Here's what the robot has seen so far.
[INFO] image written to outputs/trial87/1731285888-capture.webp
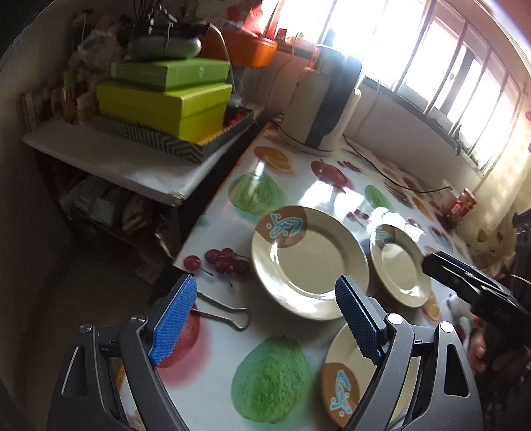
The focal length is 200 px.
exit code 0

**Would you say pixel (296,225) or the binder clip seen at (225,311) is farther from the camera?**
pixel (296,225)

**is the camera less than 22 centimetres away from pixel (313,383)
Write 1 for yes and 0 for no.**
1

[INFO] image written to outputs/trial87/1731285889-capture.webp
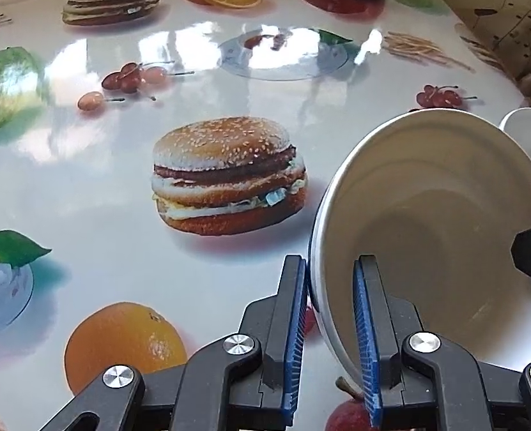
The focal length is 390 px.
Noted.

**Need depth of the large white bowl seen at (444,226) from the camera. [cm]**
about 14.6 centimetres

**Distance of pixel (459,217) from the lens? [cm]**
about 14.6 centimetres

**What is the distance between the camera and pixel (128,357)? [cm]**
about 18.0 centimetres

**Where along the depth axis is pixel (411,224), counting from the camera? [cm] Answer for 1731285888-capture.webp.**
about 37.0 centimetres

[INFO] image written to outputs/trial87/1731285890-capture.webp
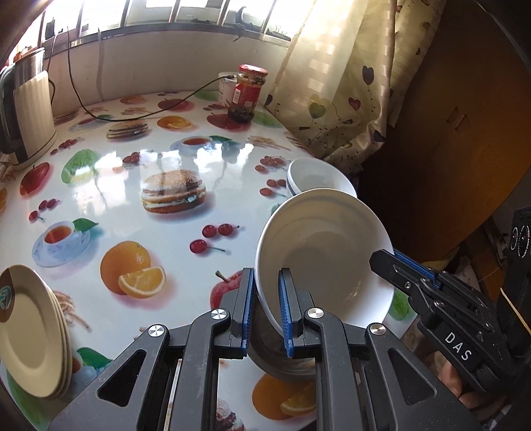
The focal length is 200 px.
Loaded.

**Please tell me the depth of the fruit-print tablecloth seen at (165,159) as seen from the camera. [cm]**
about 29.7 centimetres

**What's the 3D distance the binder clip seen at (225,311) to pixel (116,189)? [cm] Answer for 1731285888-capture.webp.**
about 51.9 centimetres

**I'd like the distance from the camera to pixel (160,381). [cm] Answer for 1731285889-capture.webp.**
about 7.6 centimetres

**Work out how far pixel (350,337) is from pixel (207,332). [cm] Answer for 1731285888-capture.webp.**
about 14.3 centimetres

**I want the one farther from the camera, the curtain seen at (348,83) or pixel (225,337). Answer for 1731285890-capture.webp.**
the curtain seen at (348,83)

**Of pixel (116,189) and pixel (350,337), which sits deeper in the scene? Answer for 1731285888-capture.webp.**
pixel (116,189)

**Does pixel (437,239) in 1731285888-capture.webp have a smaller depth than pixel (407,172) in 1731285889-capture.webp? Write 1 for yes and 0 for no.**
0

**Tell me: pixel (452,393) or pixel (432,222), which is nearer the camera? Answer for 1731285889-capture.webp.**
pixel (452,393)

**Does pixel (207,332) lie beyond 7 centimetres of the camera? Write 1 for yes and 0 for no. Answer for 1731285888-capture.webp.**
1

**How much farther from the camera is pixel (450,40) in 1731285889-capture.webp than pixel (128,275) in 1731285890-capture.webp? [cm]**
16.1 centimetres

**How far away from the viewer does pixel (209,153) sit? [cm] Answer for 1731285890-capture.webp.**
about 33.7 centimetres

